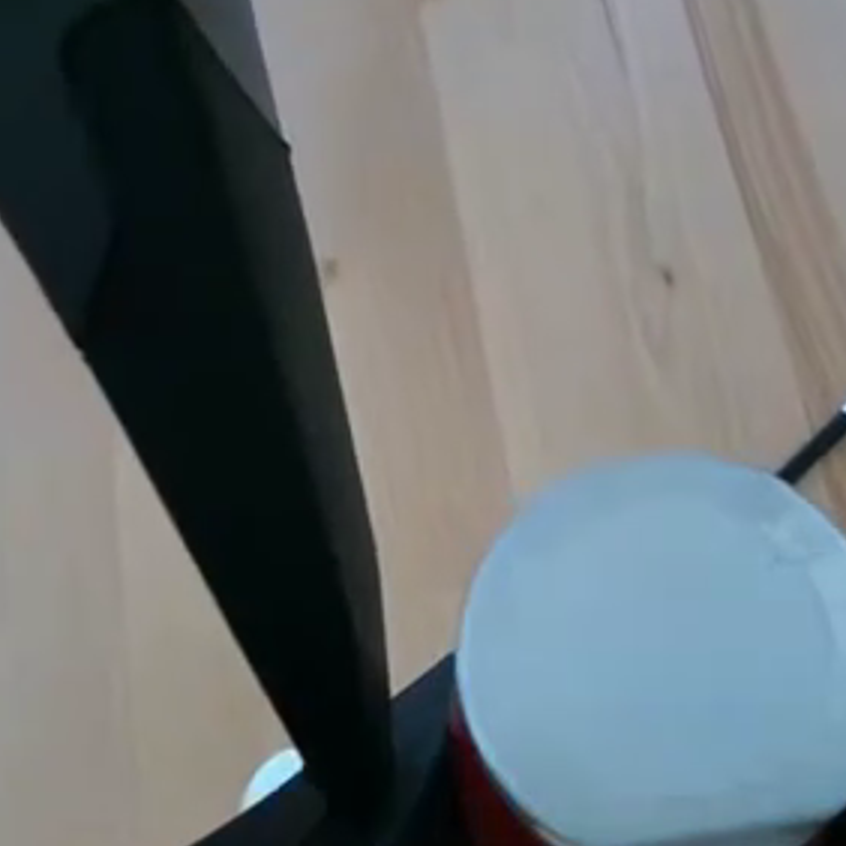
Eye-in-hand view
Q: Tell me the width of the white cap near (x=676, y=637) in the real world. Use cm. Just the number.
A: 2.6
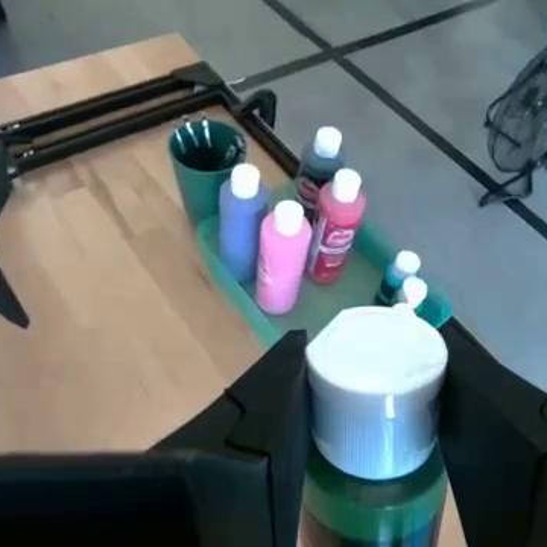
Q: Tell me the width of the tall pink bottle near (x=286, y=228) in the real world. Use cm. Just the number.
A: 4.5
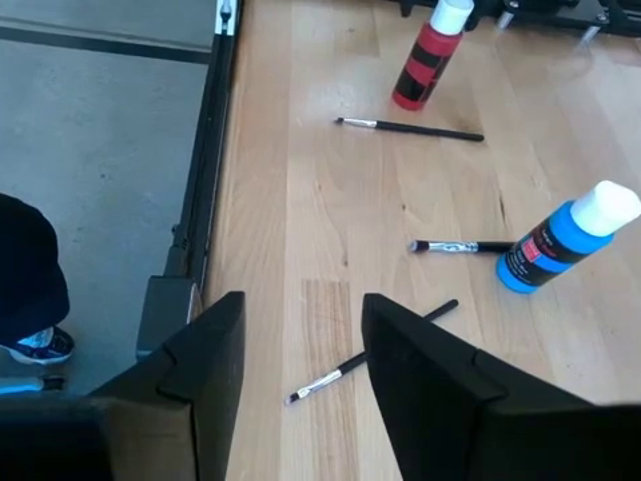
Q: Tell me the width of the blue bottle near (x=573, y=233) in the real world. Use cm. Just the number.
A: 3.3
